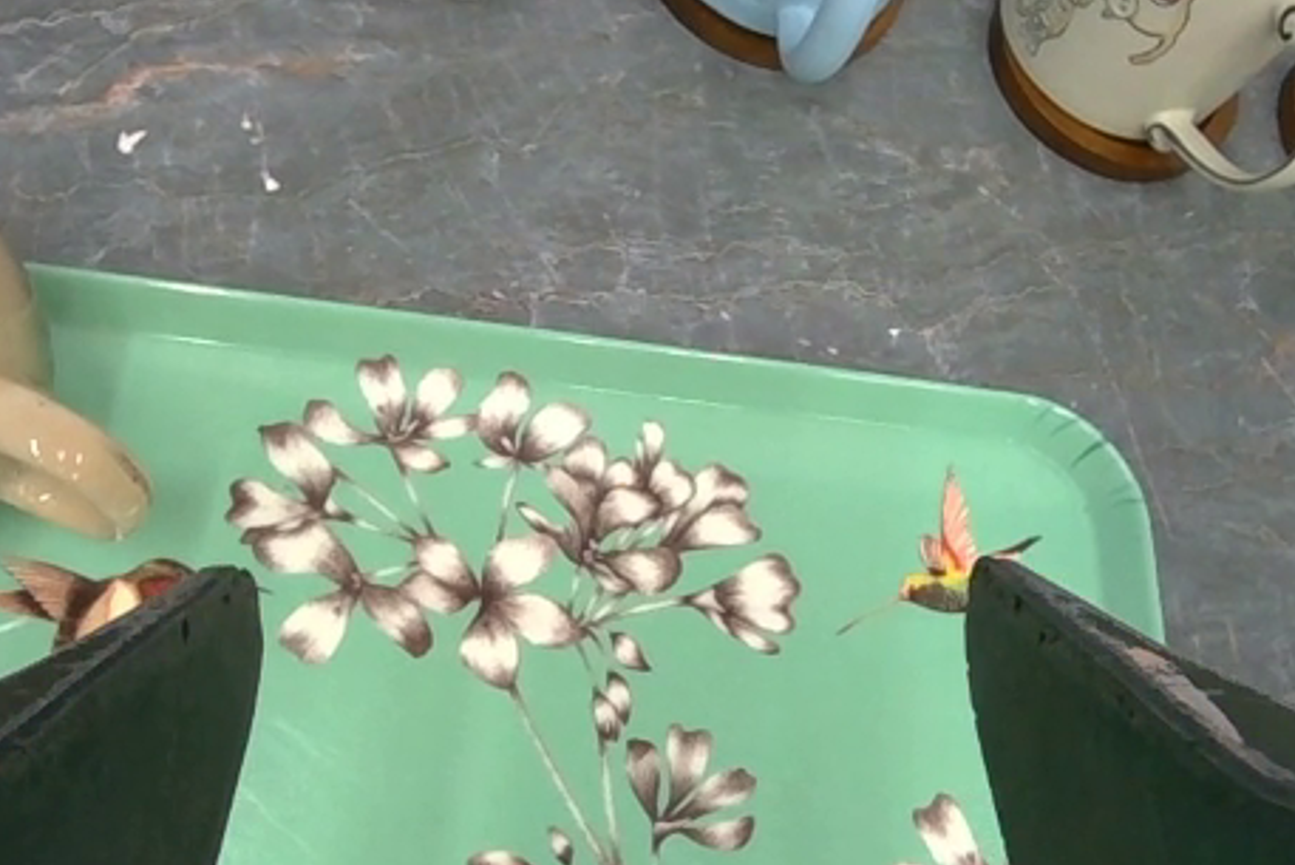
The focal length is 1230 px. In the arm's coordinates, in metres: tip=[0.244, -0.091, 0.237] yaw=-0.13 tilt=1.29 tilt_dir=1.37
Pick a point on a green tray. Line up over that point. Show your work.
Green tray: at (398, 792)
Going straight down, the gripper lands at: (444, 801)
Offset right in the picture ≈ -0.013 m
Offset up in the picture ≈ 0.001 m
Picture right, in the arm's axes = (cos(yaw), sin(yaw)) = (cos(-0.13), sin(-0.13)) = (0.992, -0.130)
Picture up, in the arm's axes = (-sin(yaw), cos(yaw)) = (0.130, 0.992)
Move = offset right × picture right + offset up × picture up = -0.013 × (0.992, -0.130) + 0.001 × (0.130, 0.992) = (-0.013, 0.003) m
Target = tip + move = (0.244, -0.091) + (-0.013, 0.003) = (0.231, -0.088) m
Distance to move = √((-0.013)² + 0.003²) = 0.013 m
Already lined up (within 0.02 m)? 0.013 < 0.02, so yes
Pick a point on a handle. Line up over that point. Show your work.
Handle: at (826, 24)
Going straight down, the gripper lands at: (444, 801)
Offset right in the picture ≈ 0.109 m
Offset up in the picture ≈ 0.243 m
Picture right, in the arm's axes = (cos(yaw), sin(yaw)) = (cos(-0.13), sin(-0.13)) = (0.992, -0.130)
Picture up, in the arm's axes = (-sin(yaw), cos(yaw)) = (0.130, 0.992)
Move = offset right × picture right + offset up × picture up = 0.109 × (0.992, -0.130) + 0.243 × (0.130, 0.992) = (0.140, 0.227) m
Target = tip + move = (0.244, -0.091) + (0.140, 0.227) = (0.384, 0.136) m
Distance to move = √(0.140² + 0.227²) = 0.267 m
Already lined up (within 0.02 m)? 0.267 ≥ 0.02, so no
